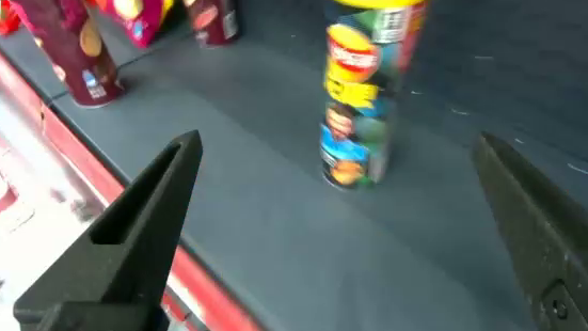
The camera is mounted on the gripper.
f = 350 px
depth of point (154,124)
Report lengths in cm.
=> 43.8 centimetres
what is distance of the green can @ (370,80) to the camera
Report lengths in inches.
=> 9.5 inches
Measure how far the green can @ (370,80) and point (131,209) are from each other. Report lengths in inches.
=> 7.5 inches
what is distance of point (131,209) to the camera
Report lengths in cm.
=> 9.0 centimetres
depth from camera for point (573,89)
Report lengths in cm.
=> 29.4 centimetres
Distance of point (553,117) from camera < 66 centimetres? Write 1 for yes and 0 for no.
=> 1
